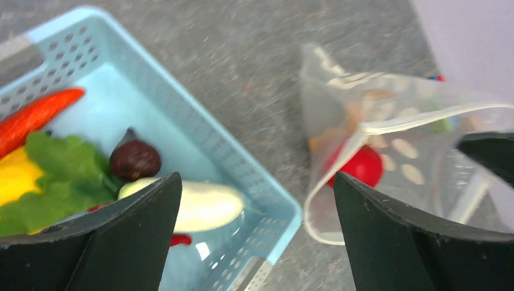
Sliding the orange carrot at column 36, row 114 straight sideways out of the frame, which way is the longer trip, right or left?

right

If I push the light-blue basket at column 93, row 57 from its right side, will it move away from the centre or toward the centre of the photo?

away from the centre

